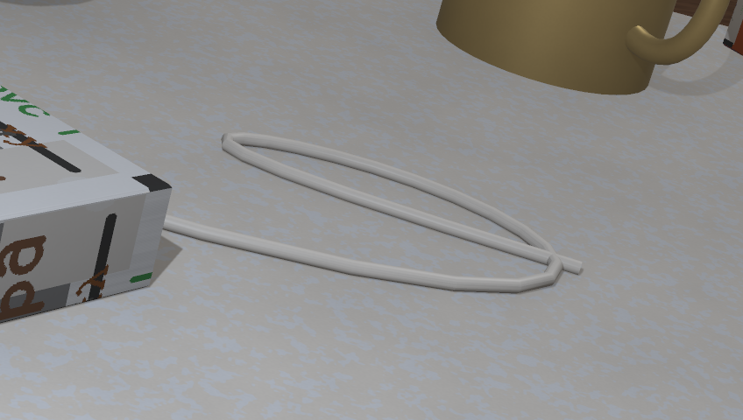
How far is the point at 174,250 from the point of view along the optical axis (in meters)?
0.454

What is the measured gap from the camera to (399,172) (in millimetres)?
540

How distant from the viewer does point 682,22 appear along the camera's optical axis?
2.775ft

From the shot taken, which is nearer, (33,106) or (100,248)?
(100,248)

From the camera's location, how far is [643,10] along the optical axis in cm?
68.5

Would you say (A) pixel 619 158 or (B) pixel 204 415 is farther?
(A) pixel 619 158

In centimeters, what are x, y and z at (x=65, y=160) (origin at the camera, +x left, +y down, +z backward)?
(7.2, -1.2, -41.6)

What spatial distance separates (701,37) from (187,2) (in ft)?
0.633

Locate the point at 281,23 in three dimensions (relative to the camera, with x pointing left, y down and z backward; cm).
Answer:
(3.4, -7.1, -66.9)

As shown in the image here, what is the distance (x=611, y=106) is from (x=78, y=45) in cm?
21.3

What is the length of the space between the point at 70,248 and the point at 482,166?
8.12 inches

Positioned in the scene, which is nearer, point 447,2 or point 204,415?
point 204,415

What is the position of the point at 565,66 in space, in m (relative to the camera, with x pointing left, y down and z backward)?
(-0.075, -0.056, -0.684)

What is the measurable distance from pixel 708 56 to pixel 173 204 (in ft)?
1.254

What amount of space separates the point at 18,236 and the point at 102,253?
29mm

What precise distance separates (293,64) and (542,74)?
11.2 centimetres

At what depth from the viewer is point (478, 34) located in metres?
0.692

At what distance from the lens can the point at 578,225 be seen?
0.549 meters

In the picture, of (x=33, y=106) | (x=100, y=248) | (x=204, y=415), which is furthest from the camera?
(x=33, y=106)

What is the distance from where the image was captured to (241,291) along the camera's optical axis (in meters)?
0.442

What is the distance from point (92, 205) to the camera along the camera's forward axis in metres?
0.400

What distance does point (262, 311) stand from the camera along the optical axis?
43.4cm

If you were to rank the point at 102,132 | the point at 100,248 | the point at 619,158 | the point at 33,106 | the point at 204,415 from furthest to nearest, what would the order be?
the point at 619,158, the point at 102,132, the point at 33,106, the point at 100,248, the point at 204,415
